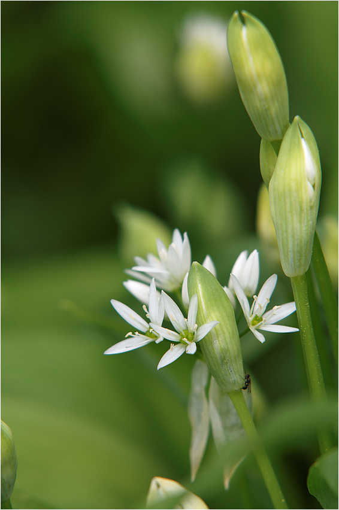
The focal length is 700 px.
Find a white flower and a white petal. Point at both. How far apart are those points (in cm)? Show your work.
White flower: pixel (182, 330), depth ≈ 11.8 cm
White petal: pixel (129, 344), depth ≈ 11.8 cm
Gap in the image plane ≈ 0.9 cm
Depth gap = 11.8 - 11.8 = 0.0 cm
Total distance = sqrt(gap in the image plane^2 + depth gap^2) = sqrt(0.9^2 + 0.0^2) = 0.9 cm
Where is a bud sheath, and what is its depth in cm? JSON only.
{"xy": [296, 197], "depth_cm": 11.4}
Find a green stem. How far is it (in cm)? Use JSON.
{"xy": [309, 349], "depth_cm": 11.2}
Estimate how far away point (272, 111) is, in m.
0.118
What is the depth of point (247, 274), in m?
0.126
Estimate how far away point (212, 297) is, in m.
0.111
